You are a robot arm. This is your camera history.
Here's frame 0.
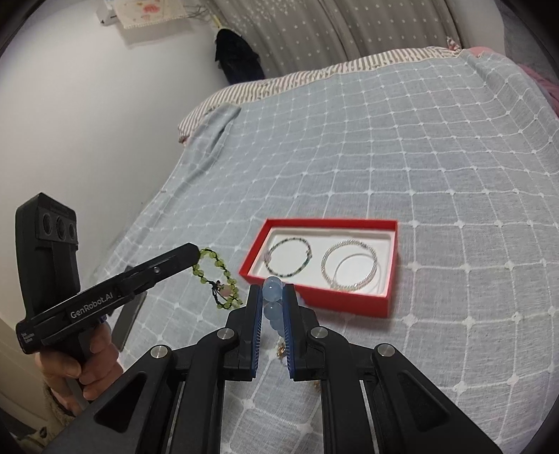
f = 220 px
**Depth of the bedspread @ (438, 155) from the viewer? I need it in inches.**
13.1 in

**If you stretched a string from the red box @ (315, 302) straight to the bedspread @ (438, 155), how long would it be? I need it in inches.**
14.8 in

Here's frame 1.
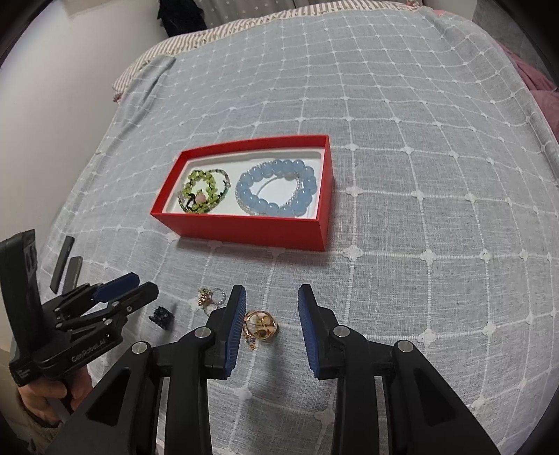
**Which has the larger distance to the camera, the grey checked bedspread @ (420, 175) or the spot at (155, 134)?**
the spot at (155, 134)

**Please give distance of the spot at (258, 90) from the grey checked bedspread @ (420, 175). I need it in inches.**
14.7 in

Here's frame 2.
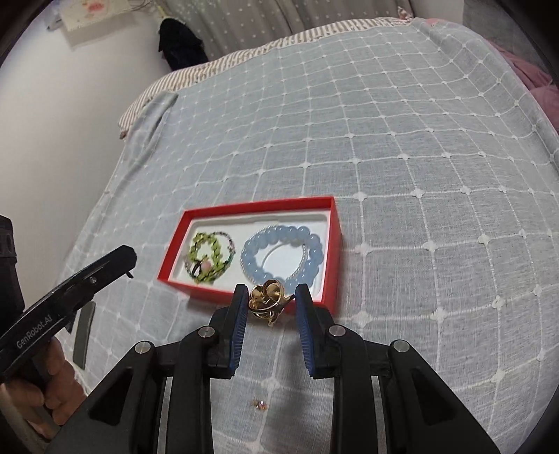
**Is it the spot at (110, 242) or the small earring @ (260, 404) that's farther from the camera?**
the spot at (110, 242)

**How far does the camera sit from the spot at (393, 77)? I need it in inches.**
13.9 in

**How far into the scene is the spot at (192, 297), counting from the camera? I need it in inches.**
9.5 in

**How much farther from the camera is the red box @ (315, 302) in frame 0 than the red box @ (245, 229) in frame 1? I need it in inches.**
2.0 in

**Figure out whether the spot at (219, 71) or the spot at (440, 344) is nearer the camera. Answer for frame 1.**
the spot at (440, 344)

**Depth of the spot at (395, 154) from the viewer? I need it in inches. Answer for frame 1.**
8.4 in

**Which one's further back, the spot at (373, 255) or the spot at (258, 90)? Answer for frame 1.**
the spot at (258, 90)

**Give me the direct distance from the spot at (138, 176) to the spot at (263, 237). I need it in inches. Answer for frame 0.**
67.0 in

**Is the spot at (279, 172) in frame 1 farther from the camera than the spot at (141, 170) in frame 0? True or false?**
false

